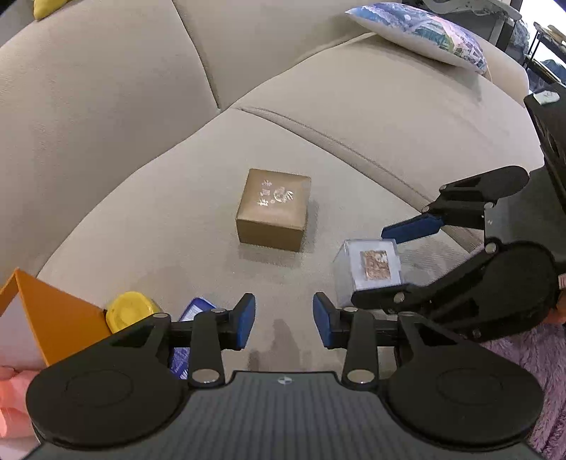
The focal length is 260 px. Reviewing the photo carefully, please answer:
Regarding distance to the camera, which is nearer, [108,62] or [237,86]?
[108,62]

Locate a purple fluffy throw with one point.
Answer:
(520, 356)

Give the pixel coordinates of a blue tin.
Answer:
[182, 358]

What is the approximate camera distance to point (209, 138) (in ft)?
1.244

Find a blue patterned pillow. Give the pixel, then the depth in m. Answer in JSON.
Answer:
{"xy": [421, 29], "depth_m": 0.395}

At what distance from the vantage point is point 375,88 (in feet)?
1.465

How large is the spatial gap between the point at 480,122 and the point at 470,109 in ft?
0.138

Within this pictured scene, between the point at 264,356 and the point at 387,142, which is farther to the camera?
the point at 387,142

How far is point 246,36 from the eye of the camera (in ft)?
1.389

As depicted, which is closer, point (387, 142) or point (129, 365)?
point (129, 365)

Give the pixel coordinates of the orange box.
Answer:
(52, 318)

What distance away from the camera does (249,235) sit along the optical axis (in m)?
0.252

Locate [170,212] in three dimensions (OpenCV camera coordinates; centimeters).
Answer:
(-14.4, -3.2, 31.0)

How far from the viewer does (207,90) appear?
0.426 m

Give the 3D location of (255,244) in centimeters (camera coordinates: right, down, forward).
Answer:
(-3.0, 0.7, 26.5)

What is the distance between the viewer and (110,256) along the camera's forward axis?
0.923 ft

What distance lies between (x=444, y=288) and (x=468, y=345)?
63 millimetres

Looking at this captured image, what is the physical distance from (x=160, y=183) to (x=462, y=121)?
56.1 centimetres

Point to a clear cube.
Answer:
(369, 268)

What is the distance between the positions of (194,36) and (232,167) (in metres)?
0.284

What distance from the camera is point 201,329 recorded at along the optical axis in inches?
3.42

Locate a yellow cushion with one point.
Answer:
(44,7)

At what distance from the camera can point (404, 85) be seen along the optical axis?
456 mm
